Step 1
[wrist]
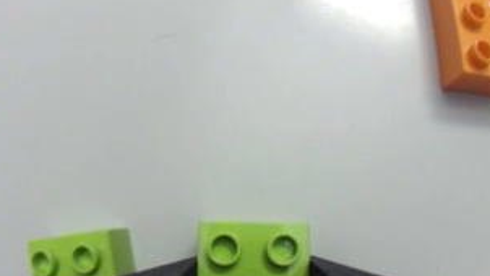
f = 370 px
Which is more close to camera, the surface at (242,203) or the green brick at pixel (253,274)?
The nearer one is the green brick at pixel (253,274).
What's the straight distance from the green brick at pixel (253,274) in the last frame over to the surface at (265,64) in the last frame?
Roughly 7.3 cm in a straight line.
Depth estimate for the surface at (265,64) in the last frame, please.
Its depth is about 13.2 cm.
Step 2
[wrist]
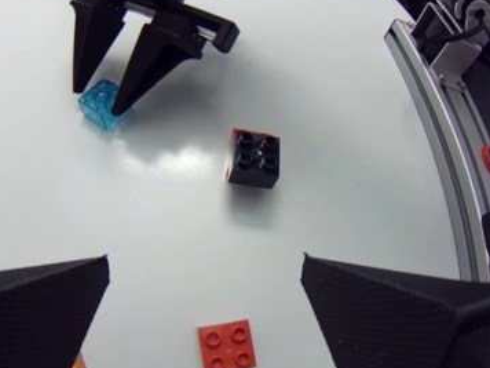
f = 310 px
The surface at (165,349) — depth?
I'd estimate 17.7 cm.
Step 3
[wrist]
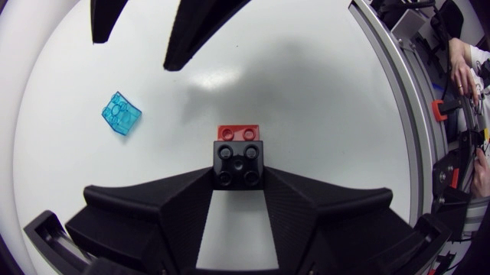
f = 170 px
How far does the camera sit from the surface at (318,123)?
Its depth is about 15.0 cm.
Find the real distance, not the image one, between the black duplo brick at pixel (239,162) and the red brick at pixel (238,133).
Just about 2.9 cm.
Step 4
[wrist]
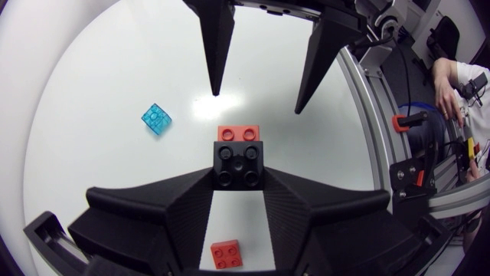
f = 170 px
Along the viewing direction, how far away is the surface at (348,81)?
It's about 26.6 cm away.
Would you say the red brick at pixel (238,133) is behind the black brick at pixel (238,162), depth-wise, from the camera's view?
yep
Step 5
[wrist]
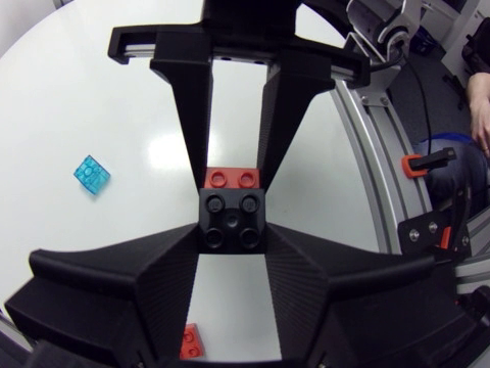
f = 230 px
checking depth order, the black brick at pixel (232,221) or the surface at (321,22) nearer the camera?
The black brick at pixel (232,221), it seems.
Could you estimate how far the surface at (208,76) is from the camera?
Looks like 10.3 cm.
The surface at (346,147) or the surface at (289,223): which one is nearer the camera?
Closer: the surface at (289,223)
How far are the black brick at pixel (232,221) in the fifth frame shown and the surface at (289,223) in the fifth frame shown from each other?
The distance is about 14.1 cm.
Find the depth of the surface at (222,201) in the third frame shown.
Around 13.4 cm.
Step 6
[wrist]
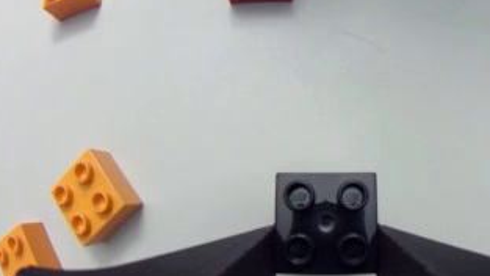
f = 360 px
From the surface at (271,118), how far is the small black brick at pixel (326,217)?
Somewhere around 6.0 cm.
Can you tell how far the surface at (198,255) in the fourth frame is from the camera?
Somewhere near 6.6 cm.
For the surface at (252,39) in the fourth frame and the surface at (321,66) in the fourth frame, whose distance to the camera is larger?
The surface at (252,39) in the fourth frame, by depth.
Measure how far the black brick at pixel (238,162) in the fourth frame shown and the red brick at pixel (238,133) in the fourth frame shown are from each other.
They're about 3.0 cm apart.
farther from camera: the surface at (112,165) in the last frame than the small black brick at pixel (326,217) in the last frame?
yep
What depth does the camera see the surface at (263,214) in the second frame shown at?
Depth: 23.1 cm.
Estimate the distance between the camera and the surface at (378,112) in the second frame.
The depth is 30.4 cm.
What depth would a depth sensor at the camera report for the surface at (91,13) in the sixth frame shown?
Looks like 18.3 cm.
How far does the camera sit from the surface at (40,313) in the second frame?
Looks like 5.7 cm.
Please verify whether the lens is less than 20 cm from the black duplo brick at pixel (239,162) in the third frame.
yep
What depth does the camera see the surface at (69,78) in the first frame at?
I'd estimate 13.6 cm.
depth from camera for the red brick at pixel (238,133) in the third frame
13.0 cm.
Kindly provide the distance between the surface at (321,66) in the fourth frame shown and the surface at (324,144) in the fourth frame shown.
It's about 15.3 cm.
